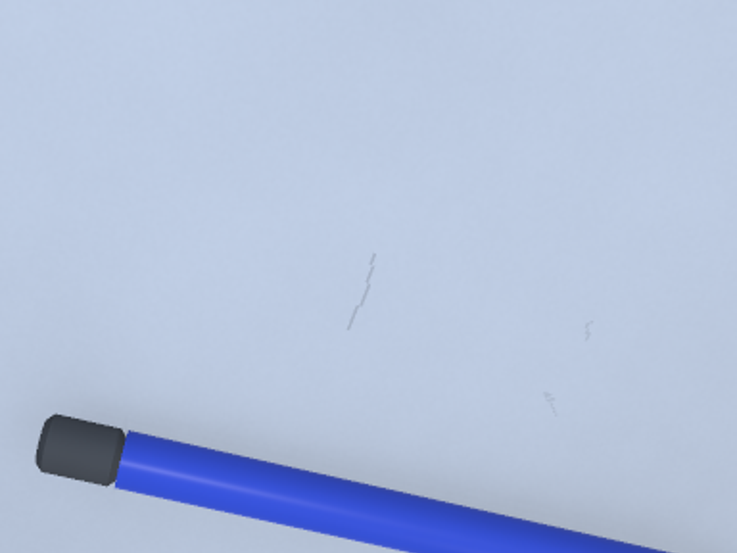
- Camera distance of the pen at 380,517?
- Close to 12.4 cm.
- What distance is the point at 185,356 from the camera at?
- About 12.2 cm from the camera.
- Does the point at 684,511 lie beyond 10 cm of the camera?
- yes
- Find the depth of the point at 208,185.
- Its depth is about 11.7 cm.
